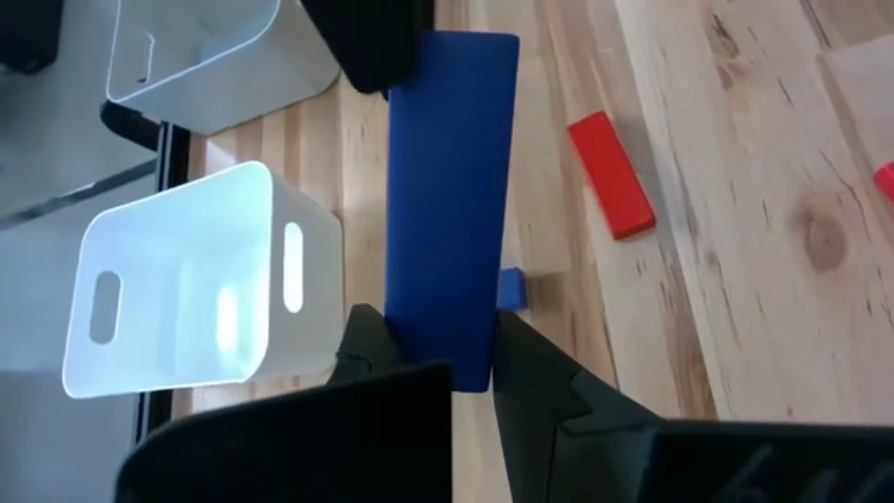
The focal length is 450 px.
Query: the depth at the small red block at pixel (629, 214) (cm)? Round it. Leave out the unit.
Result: 25
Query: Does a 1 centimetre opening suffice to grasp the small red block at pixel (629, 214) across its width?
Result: No.
